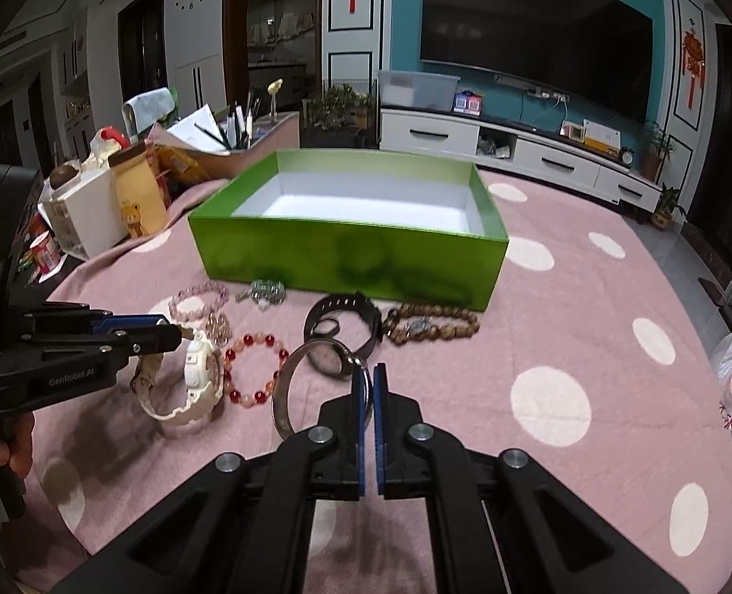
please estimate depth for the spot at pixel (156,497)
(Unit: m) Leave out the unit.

0.126

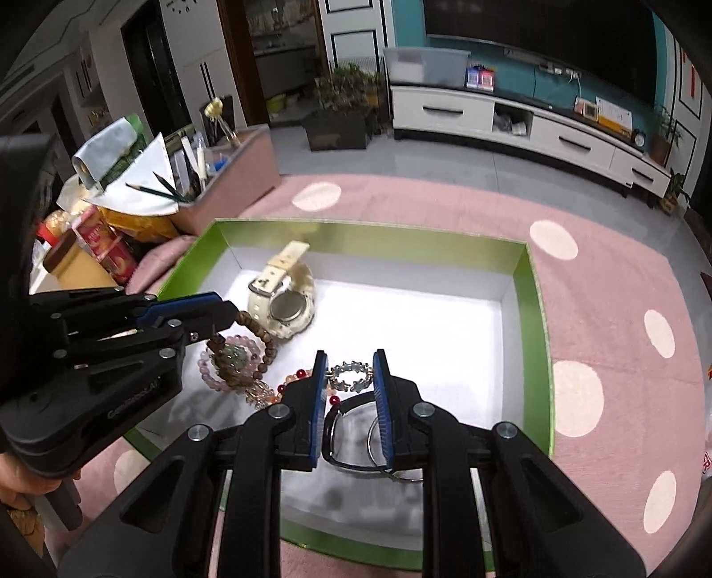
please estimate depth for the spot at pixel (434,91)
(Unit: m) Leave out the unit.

1.182

